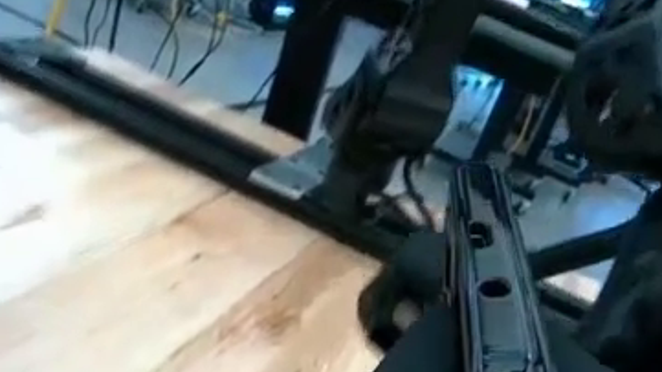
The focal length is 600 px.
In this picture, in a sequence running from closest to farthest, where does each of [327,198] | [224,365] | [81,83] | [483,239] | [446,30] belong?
[483,239] → [224,365] → [446,30] → [327,198] → [81,83]

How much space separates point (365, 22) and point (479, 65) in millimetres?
173

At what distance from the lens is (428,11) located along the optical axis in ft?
1.462

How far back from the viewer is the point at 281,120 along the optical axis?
0.932 m

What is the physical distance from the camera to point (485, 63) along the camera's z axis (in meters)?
0.766

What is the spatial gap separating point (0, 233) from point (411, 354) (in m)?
0.405

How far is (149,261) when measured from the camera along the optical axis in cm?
43.9

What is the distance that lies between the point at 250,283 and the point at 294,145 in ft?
0.992

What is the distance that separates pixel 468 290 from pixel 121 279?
36.3 centimetres

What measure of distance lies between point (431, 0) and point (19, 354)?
34.4 centimetres

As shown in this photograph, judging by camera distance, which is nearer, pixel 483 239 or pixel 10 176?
pixel 483 239

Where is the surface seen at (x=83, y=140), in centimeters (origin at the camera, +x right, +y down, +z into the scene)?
(-21.7, -3.9, 57.8)

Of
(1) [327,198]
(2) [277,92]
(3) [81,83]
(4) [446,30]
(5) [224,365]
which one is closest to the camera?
(5) [224,365]

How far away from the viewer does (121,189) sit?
52.0 cm

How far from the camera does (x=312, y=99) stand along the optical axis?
902 millimetres

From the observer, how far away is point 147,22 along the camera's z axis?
374.8 centimetres

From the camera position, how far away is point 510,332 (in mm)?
75

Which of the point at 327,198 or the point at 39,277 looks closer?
the point at 39,277

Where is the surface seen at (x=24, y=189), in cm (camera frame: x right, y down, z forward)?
(-22.0, 0.4, 47.6)

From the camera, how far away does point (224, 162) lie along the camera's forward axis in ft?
1.946

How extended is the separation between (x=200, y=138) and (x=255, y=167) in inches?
2.89

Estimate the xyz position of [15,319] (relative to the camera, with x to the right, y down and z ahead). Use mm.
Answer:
(-170, 74, 351)

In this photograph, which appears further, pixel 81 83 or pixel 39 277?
pixel 81 83
